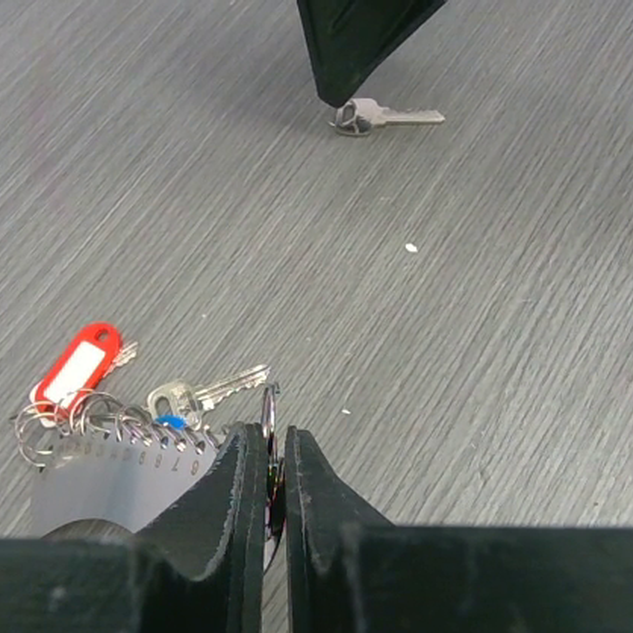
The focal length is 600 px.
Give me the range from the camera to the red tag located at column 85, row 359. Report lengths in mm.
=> Its depth is about 262 millimetres.
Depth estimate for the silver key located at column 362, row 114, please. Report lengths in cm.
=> 29.4 centimetres, roughly.
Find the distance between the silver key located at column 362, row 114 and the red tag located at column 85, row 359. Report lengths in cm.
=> approx 17.9 centimetres
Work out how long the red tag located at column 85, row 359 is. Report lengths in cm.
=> Approximately 4.7 centimetres.
